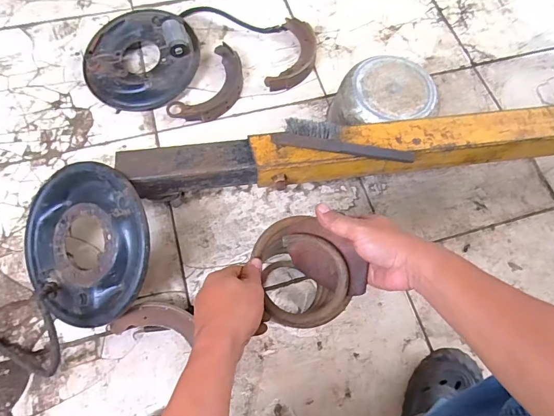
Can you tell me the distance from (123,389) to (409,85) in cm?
77.5

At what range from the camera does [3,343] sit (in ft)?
2.198

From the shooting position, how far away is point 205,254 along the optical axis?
2.436ft

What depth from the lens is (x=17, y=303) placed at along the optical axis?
69.7 cm

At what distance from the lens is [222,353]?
0.311 metres

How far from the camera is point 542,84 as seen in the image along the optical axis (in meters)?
0.941

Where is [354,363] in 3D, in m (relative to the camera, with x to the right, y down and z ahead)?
(0.137, 0.277, 0.678)

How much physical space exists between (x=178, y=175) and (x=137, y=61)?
1.460 ft

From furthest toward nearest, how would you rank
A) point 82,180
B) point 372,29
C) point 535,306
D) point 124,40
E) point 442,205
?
point 372,29, point 124,40, point 442,205, point 82,180, point 535,306

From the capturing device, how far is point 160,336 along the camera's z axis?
687 millimetres

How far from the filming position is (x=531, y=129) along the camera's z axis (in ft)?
2.238

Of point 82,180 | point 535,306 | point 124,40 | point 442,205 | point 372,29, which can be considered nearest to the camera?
point 535,306

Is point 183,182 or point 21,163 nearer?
point 183,182

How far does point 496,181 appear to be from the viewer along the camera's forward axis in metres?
0.836

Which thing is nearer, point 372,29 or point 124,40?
point 124,40

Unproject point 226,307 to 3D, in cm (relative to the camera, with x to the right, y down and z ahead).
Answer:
(-4.6, 9.0, 34.5)

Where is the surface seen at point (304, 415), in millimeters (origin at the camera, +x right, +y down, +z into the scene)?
(46, 348, 639)

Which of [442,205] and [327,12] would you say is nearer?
[442,205]

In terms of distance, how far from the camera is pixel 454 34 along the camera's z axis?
0.983m

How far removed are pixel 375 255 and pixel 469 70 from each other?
0.779 m

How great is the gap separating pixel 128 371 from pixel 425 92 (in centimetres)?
76.1

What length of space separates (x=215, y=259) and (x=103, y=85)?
480mm

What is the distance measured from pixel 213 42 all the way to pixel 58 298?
66.8 centimetres
